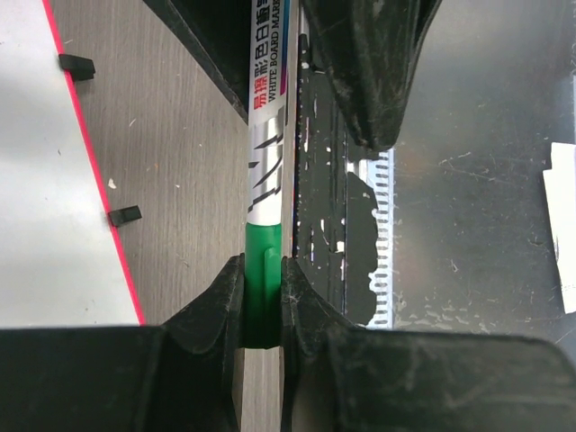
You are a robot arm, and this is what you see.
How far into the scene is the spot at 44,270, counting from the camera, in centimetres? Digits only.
27.2

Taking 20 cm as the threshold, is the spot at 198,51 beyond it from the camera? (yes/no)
No

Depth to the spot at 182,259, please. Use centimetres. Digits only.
38.9

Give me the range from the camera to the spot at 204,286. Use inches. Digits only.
15.6

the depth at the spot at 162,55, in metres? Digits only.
0.395

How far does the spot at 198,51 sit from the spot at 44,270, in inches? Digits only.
9.7

